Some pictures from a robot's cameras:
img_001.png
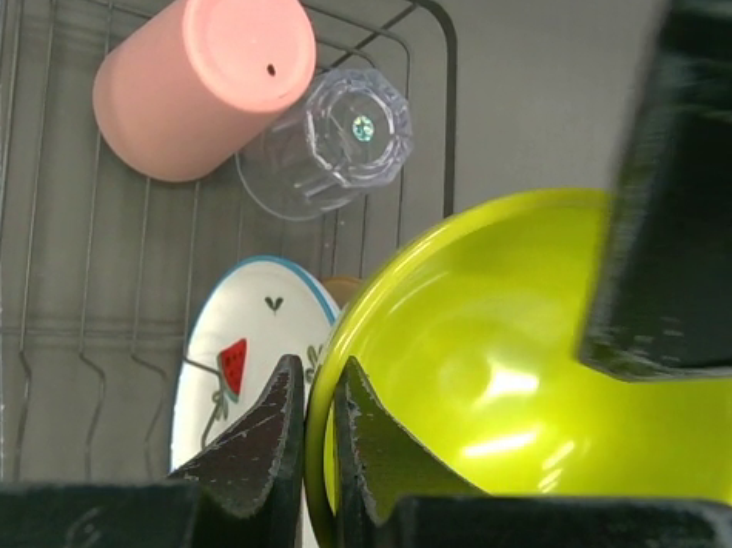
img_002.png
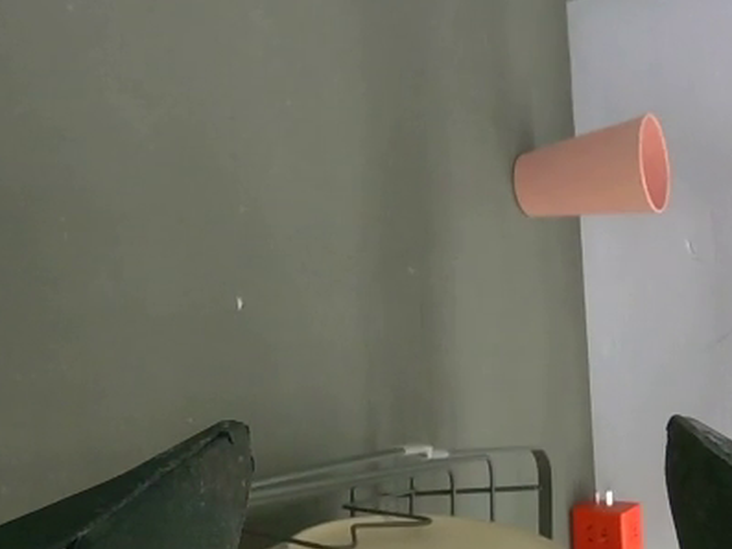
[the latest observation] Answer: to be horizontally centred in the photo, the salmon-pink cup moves left.
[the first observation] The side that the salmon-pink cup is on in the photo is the left.
